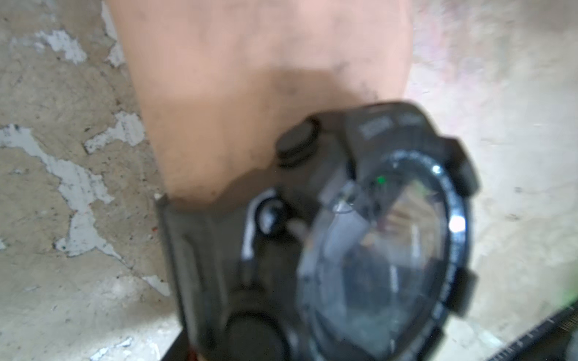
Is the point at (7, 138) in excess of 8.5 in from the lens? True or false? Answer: False
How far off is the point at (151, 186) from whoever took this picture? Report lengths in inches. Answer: 4.2 in
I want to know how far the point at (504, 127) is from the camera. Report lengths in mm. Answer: 194 mm
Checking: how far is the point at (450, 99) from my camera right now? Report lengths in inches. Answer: 6.6 in
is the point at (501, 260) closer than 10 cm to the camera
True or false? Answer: False
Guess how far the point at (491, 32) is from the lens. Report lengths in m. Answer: 0.175 m
